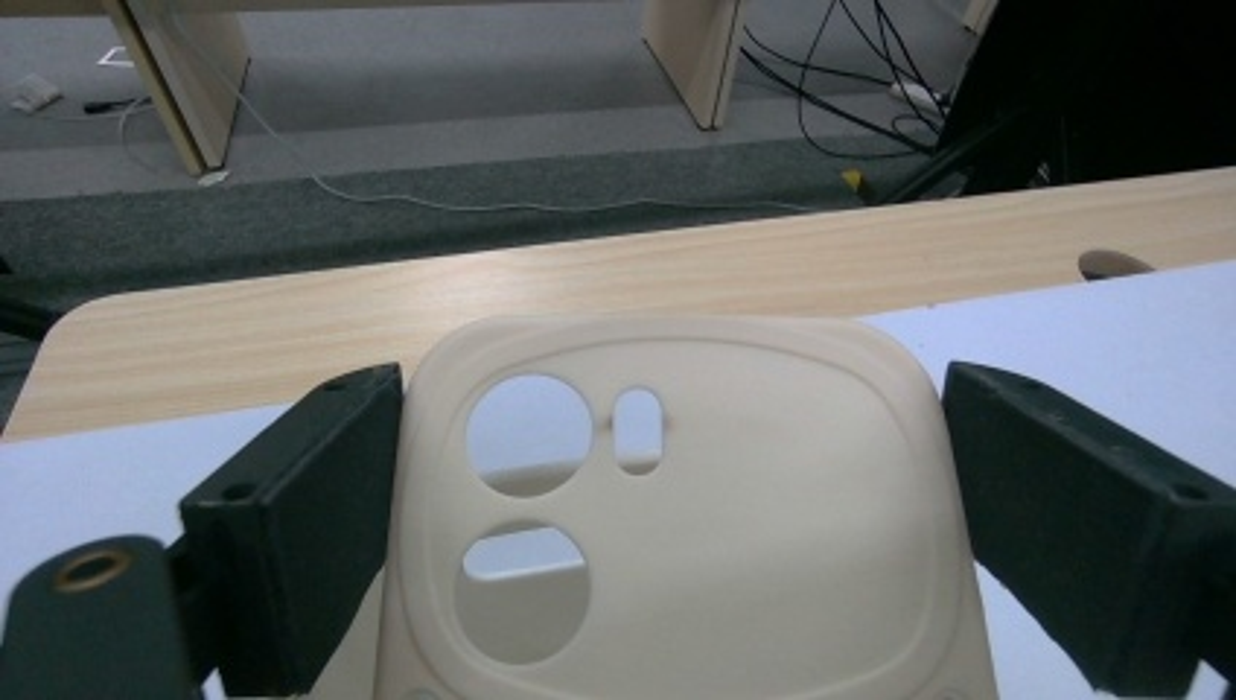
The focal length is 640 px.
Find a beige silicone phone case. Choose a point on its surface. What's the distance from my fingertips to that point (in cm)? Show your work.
Where the fingertips would meet: at (671, 392), depth ≈ 11.4 cm
Beige silicone phone case: at (747, 564), depth ≈ 8.6 cm
Ahead = object depth - fingertip depth = 8.6 - 11.4 = -2.8 cm
Right of the fingertips ≈ 0.8 cm
Down from the fingertips ≈ 2.2 cm
Total distance = √(ahead² + right² + down²) = √((-2.8)² + 0.8² + 2.2²) = 3.6 cm
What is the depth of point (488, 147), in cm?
155.7
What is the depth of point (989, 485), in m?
0.09
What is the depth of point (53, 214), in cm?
130.8
